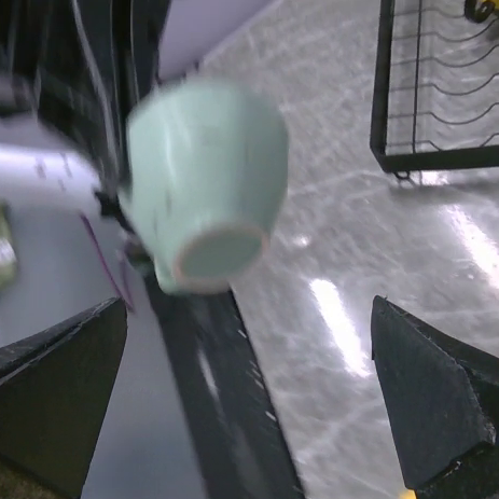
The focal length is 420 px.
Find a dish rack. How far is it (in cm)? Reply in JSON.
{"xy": [455, 75], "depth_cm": 47.1}
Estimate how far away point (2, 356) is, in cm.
9.1
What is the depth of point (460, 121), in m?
0.455
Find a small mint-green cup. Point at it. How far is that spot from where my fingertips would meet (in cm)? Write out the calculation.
Where the fingertips would meet: at (246, 307), depth ≈ 14.9 cm
Small mint-green cup: at (208, 143), depth ≈ 17.1 cm
Forward = object depth − fingertip depth = 17.1 − 14.9 = 2.2 cm
Right of the fingertips ≈ -1.6 cm
Down from the fingertips ≈ -6.3 cm
Total distance = √(forward² + right² + down²) = √(2.2² + (-1.6)² + (-6.3)²) = 6.9 cm
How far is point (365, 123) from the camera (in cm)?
52.6
